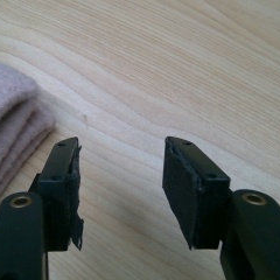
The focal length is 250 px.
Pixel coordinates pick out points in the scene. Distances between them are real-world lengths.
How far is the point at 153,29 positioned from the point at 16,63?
0.323ft

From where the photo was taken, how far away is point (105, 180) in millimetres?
137

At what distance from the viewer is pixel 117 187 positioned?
0.447ft

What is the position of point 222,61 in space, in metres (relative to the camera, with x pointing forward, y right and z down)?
(0.179, 0.054, -0.053)

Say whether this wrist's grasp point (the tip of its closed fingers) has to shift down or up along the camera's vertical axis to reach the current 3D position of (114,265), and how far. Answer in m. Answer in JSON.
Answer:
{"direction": "down", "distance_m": 0.054}

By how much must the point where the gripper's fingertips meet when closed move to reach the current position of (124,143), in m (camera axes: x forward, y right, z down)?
(0.034, -0.001, -0.004)

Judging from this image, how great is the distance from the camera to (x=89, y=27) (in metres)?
0.18

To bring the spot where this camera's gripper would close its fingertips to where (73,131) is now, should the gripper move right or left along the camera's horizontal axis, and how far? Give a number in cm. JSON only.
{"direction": "left", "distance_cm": 3.1}

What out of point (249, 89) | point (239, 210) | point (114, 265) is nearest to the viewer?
point (239, 210)

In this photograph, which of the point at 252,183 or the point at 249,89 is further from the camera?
the point at 249,89

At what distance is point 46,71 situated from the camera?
0.16 metres

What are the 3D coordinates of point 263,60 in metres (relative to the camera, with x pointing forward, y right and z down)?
(0.183, 0.081, -0.054)

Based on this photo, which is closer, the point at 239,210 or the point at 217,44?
the point at 239,210

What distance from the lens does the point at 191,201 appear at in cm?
7.7

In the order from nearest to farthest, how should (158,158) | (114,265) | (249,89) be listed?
(114,265) < (158,158) < (249,89)

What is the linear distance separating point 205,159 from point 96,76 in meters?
0.10

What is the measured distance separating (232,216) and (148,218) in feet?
0.23

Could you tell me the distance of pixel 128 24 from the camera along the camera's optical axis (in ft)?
0.60

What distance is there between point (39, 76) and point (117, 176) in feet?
0.27

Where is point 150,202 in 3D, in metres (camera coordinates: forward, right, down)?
(0.136, 0.005, 0.033)

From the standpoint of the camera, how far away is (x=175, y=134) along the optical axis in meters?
0.15

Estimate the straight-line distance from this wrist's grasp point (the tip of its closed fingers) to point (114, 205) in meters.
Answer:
0.04

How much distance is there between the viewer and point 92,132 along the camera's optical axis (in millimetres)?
147

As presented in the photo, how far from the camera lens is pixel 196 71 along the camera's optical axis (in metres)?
0.17

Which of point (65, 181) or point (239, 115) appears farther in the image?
point (239, 115)

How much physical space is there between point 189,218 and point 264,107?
0.12 meters
